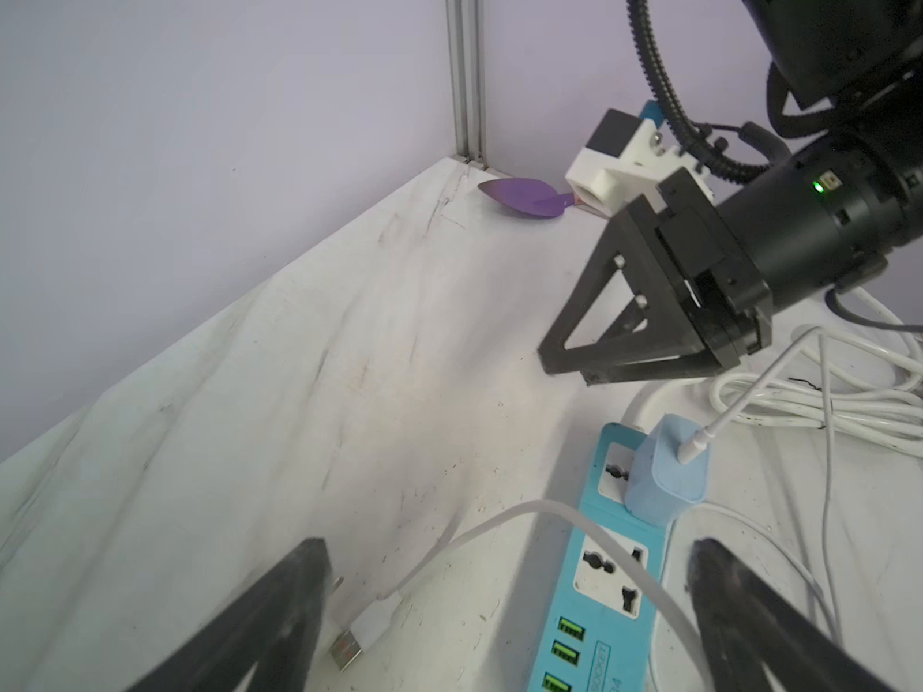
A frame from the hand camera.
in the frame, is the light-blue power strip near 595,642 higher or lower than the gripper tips The light-blue power strip near 595,642 is lower in the frame.
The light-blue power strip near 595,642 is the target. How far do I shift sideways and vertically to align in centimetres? The alignment correction needed for the light-blue power strip near 595,642 in the gripper's own frame is 4.0 cm to the right and 13.2 cm down.
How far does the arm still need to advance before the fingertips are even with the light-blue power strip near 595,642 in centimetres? The forward offset of the light-blue power strip near 595,642 from the gripper's fingertips along the gripper's pointing direction is 5.0 cm.
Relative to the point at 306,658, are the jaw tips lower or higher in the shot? In the shot, the jaw tips appear higher than the point at 306,658.
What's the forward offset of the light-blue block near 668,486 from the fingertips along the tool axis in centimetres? Along the tool axis, the light-blue block near 668,486 sits beyond the tool tip by 8.2 cm.
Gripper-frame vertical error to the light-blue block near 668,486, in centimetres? The gripper's vertical error to the light-blue block near 668,486, expressed in its own frame, is 6.3 cm down.
